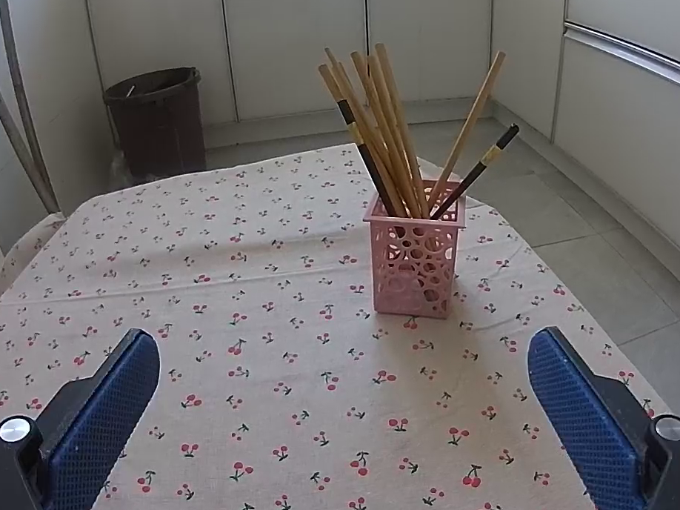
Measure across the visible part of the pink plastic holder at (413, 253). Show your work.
Actual span ≈ 6.8 cm
Edges: (371, 256), (455, 257)
Span in pixels = √((455 − 371)² + (257 − 256)²) = 84 px
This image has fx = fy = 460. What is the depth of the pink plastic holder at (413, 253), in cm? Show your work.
Depth = focal length × actual span ÷ span in pixels = 460 × 6.8 ÷ 84 = 37.2 cm
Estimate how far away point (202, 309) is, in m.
0.41
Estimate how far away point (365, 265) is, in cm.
45.8
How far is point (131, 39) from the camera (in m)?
1.14
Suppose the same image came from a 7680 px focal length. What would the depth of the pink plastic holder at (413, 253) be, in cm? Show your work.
Depth = focal length × actual span ÷ span in pixels = 7680 × 6.8 ÷ 84 = 621.7 cm
